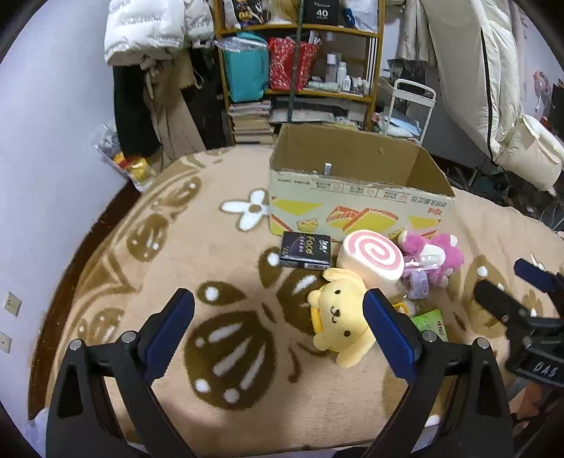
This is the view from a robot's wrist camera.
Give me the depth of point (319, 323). 21.5 cm
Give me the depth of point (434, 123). 98.1 cm
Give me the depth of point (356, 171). 36.1 cm
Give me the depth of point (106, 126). 72.2 cm
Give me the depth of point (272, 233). 30.6 cm
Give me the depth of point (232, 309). 24.1 cm
